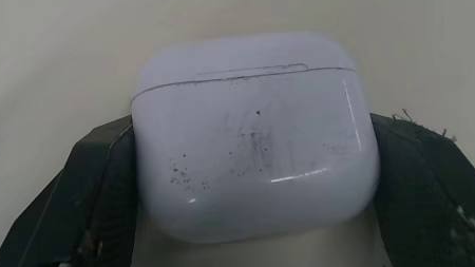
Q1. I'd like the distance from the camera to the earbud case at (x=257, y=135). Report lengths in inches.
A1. It's 3 in away.

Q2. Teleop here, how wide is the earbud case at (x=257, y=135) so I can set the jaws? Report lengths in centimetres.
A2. Close to 5 cm.

